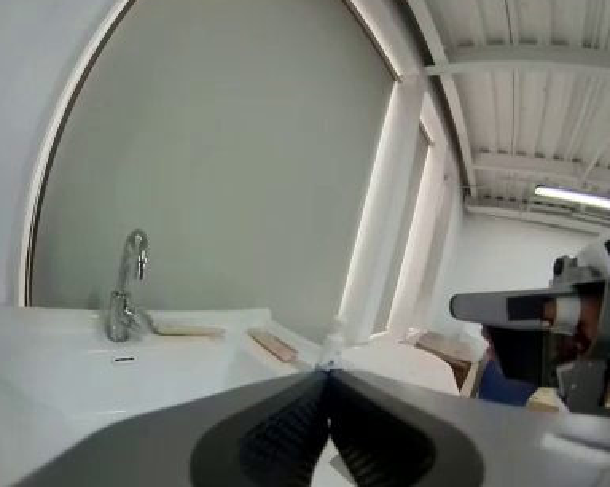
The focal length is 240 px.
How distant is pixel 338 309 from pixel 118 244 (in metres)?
1.290

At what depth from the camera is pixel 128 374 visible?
405mm

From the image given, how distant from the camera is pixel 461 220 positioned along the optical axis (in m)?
3.599

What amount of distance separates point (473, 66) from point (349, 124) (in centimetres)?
118.7

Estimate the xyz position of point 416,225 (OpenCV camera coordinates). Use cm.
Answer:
(118.9, -20.6, 241.0)

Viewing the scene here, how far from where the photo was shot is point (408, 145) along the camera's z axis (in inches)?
63.17

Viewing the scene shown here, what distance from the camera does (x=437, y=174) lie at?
7.833ft

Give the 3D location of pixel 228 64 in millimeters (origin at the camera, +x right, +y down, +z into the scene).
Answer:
(-274, -633, 728)

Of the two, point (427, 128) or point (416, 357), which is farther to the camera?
point (427, 128)

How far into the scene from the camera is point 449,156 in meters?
2.576

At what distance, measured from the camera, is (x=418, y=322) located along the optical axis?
291.8 centimetres

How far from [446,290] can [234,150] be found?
4.173 meters

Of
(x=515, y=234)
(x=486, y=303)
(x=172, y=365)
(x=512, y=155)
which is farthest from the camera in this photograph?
(x=515, y=234)

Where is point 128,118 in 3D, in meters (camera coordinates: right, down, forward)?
(-0.493, -0.352, 0.551)

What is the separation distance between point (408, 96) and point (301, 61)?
41.77 inches

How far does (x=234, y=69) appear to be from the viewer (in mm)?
749

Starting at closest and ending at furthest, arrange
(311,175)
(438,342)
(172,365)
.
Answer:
(172,365) < (311,175) < (438,342)

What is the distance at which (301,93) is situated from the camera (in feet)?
3.276

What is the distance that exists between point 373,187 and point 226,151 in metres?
1.103

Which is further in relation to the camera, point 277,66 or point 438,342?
point 438,342

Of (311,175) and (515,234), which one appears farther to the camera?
(515,234)

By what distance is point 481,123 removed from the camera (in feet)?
7.243

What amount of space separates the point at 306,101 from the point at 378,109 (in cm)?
75.8
